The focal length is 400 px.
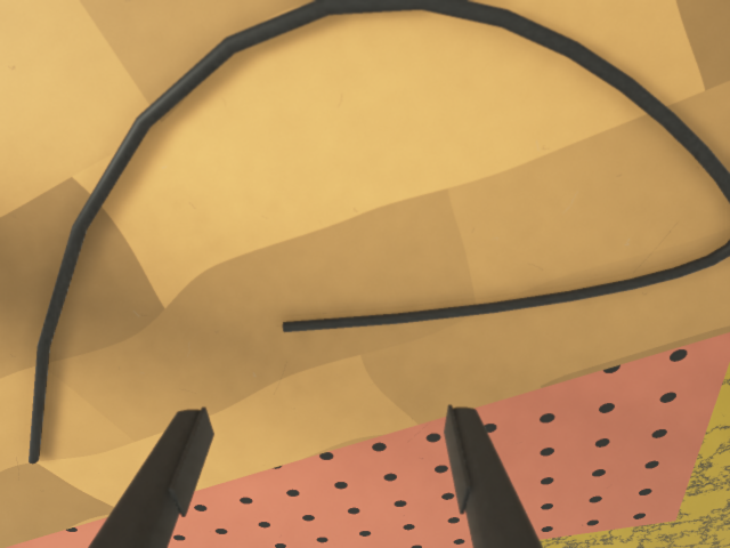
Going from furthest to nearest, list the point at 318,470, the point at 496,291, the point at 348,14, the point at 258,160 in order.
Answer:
the point at 318,470
the point at 496,291
the point at 258,160
the point at 348,14

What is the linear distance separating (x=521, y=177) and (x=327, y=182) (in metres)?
0.066

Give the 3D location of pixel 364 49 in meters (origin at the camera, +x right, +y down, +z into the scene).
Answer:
(0.000, -0.064, 0.115)

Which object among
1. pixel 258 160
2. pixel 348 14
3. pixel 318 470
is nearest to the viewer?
pixel 348 14

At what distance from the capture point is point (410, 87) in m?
0.120

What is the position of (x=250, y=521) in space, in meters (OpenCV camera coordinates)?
(-0.073, 0.157, 0.255)

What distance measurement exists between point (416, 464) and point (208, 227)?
17.1cm

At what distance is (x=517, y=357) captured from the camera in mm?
182

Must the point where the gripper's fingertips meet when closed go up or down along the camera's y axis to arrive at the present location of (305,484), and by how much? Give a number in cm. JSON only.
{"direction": "down", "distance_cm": 8.2}

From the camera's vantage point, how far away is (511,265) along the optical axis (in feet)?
0.509

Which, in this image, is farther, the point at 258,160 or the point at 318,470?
the point at 318,470

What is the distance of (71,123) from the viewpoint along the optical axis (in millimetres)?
124

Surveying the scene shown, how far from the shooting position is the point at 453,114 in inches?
4.91

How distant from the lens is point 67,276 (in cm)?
14.9

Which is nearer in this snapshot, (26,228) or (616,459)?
(26,228)

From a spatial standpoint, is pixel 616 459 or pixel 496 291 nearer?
pixel 496 291

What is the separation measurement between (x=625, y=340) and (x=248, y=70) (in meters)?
0.184

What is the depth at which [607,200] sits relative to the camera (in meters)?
0.141

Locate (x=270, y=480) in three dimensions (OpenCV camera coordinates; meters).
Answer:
(-0.054, 0.118, 0.231)

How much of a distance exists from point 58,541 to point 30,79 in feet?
0.959

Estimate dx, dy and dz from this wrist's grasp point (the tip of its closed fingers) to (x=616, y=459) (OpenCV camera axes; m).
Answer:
(0.153, 0.064, 0.115)

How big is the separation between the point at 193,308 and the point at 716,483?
269.2 cm

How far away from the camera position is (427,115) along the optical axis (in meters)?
0.125

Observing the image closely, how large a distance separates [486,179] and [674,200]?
2.71 inches

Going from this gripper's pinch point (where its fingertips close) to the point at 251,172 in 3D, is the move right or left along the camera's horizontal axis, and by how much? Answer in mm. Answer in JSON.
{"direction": "left", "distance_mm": 27}

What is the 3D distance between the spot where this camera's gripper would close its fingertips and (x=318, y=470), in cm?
13.5

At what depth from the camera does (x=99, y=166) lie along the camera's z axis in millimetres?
131
